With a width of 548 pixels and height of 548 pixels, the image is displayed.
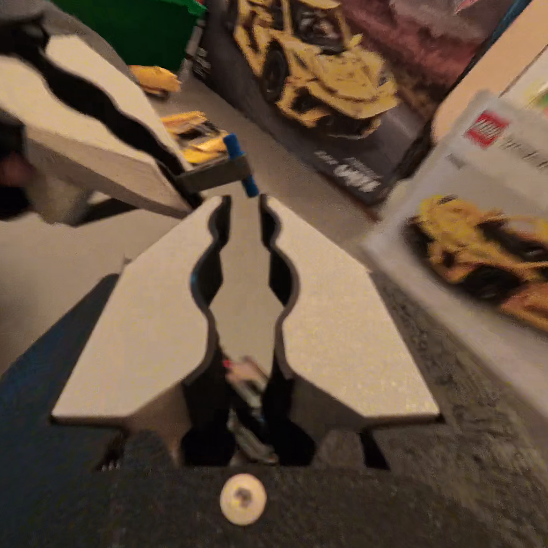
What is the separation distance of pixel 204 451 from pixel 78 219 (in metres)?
0.147

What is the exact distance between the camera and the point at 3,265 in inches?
9.78

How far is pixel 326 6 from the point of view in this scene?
43.9cm

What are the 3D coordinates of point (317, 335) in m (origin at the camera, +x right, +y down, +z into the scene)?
(0.009, 0.012, 0.081)

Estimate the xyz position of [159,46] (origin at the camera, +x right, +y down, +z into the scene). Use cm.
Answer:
(-17.7, -34.9, 53.4)

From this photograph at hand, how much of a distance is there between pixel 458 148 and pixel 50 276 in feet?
1.167

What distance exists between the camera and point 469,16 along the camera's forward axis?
369 mm

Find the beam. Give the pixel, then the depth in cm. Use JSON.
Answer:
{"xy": [214, 172], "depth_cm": 13.6}

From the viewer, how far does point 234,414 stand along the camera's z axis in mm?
245

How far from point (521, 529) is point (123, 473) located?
0.054 m

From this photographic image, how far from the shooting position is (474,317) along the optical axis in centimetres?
37.6

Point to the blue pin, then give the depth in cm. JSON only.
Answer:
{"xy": [250, 183], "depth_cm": 13.9}

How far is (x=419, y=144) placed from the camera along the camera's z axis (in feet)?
1.480

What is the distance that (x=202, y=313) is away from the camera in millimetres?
91

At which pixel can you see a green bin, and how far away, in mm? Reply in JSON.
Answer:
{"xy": [92, 4], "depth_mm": 434}

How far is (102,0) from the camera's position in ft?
1.431
